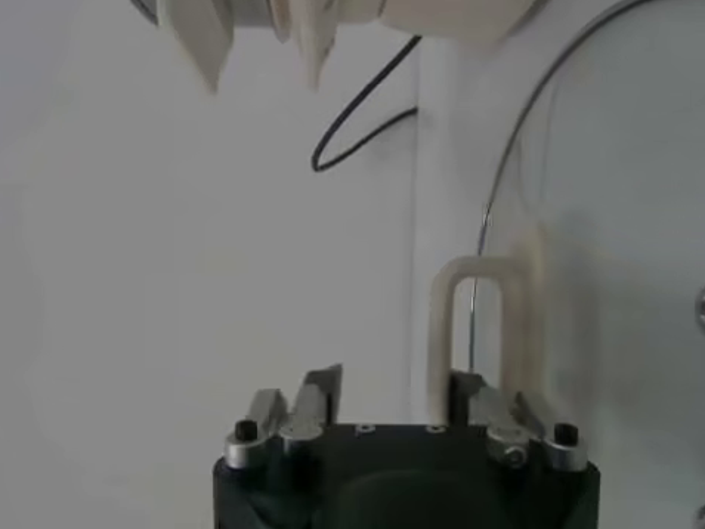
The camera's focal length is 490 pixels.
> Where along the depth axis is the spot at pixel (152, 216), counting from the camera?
22.5 inches
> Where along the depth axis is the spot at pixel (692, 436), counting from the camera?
6.7 inches
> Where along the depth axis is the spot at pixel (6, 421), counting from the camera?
21.8 inches
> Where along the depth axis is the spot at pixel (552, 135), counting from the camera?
10.0 inches
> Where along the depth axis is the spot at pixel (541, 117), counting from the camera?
10.3 inches
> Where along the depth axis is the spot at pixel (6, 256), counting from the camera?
21.9 inches
